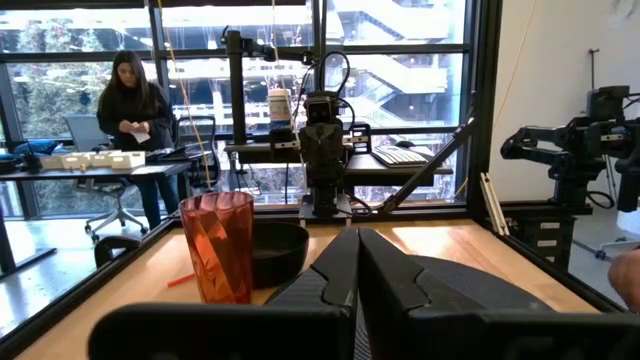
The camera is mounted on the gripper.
From where this photo was taken, how far away is point <590, 252>?
2.57 m.
From where this photo was taken, how far away is point <294, 29>?
3.31 m.
From where this photo was taken, how far away is point <70, 122>?
2.89 m.
